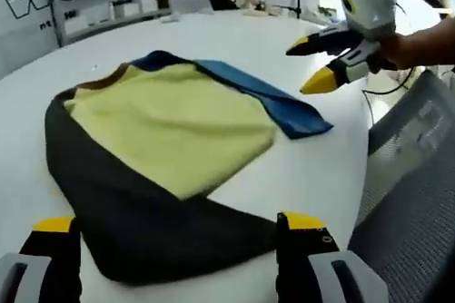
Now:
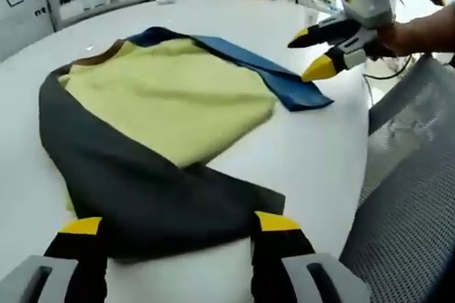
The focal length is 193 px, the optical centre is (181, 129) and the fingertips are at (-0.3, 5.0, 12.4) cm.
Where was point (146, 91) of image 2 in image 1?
[150, 119]
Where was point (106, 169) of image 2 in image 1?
[109, 199]
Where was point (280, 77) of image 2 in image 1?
[281, 103]
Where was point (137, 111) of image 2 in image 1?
[141, 141]
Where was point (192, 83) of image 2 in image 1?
[195, 112]
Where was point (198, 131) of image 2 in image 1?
[200, 162]
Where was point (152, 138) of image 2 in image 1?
[154, 169]
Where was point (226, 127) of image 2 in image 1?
[227, 158]
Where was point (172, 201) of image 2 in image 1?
[174, 233]
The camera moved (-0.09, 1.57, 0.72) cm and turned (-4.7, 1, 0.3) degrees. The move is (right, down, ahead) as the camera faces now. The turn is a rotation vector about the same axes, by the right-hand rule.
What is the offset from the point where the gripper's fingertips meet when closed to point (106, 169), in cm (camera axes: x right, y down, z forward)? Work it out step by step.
In image 1: (109, 199)
Lens distortion: too large to triangulate
Depth ≈ 13.7 cm
Right of the camera ≈ -5.7 cm
Down from the camera ≈ 3.0 cm
Offset = (right, down, depth) - fingertips = (-5.7, 3.0, 13.7) - (-0.3, 5.0, 12.4) = (-5.4, -2.0, 1.3) cm
Is that point where the fingertips would close? no
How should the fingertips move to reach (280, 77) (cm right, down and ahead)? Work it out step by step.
In image 1: (281, 103)
Lens distortion: too large to triangulate
Depth ≈ 25.9 cm
Right of the camera ≈ 15.0 cm
Down from the camera ≈ -7.9 cm
Offset = (right, down, depth) - fingertips = (15.0, -7.9, 25.9) - (-0.3, 5.0, 12.4) = (15.3, -12.9, 13.5) cm
Is that point where the fingertips would close? no
